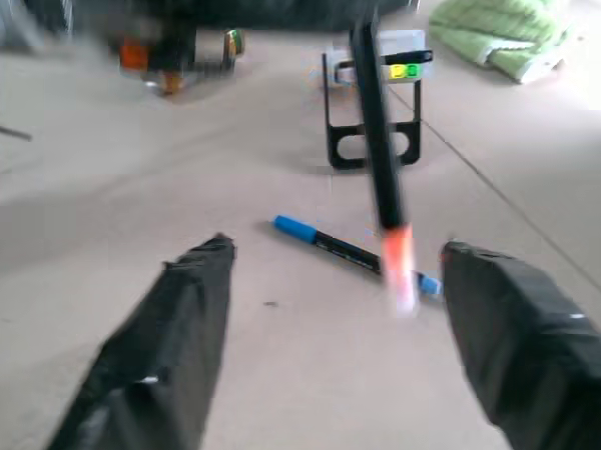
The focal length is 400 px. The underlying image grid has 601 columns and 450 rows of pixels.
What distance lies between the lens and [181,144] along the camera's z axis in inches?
13.14

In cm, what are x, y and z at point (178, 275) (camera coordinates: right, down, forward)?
(-2.3, 1.0, 7.4)

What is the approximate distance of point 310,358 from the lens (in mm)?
224

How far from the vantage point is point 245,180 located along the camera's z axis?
1.013ft

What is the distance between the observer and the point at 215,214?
0.947ft

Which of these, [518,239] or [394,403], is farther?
[518,239]

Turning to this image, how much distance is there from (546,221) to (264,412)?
234mm

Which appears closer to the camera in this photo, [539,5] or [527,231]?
[527,231]

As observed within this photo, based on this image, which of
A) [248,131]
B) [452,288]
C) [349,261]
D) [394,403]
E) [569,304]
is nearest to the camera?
[569,304]

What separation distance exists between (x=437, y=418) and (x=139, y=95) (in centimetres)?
36.2

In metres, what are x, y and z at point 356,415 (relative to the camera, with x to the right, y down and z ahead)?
(0.029, 0.100, 0.206)

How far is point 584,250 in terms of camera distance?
26.9 centimetres

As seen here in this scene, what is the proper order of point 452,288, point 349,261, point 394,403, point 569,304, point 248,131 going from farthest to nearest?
point 248,131
point 349,261
point 394,403
point 452,288
point 569,304

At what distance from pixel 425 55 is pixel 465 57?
17.8 centimetres

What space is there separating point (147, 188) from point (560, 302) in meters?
0.290

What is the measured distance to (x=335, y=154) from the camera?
0.302m

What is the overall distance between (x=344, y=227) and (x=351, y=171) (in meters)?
0.056

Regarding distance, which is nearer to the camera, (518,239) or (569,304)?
(569,304)

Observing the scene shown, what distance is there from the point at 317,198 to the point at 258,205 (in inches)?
1.73

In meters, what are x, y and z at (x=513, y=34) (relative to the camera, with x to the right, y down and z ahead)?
(0.212, -0.190, 0.390)

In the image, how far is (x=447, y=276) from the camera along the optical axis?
99 mm

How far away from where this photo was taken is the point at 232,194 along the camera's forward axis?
0.300 metres

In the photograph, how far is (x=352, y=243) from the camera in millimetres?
273
